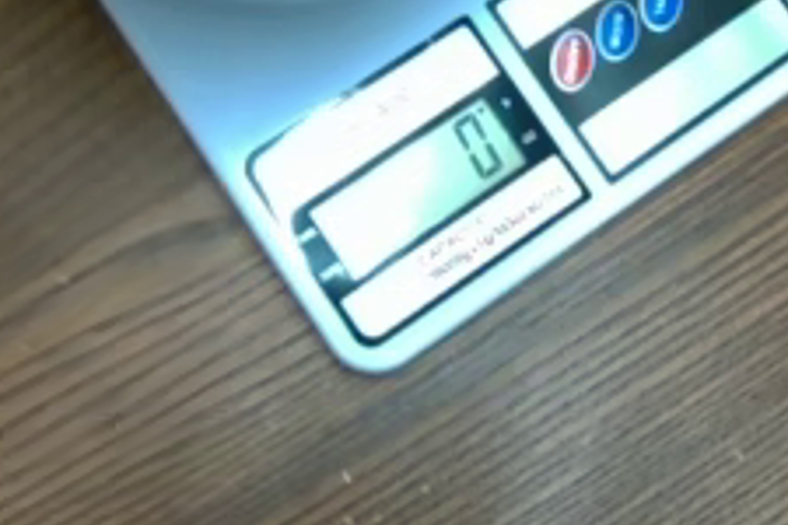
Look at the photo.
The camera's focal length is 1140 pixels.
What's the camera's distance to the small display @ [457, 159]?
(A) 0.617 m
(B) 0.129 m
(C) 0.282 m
C
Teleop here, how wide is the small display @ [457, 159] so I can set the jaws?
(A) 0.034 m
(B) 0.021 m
B
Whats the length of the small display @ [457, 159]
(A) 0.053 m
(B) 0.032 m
A
